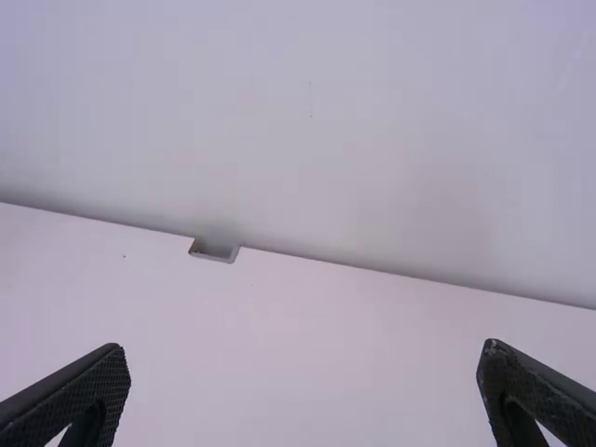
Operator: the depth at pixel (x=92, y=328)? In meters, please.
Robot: 0.407 m
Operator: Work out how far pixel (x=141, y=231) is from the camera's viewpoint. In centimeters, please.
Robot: 51.6 cm
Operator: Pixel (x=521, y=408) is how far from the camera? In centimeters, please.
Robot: 7.9 cm
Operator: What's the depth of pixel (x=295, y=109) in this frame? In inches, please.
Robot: 14.5 in
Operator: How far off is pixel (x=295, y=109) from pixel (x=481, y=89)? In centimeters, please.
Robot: 17.1 cm
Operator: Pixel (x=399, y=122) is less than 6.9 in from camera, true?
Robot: Nope
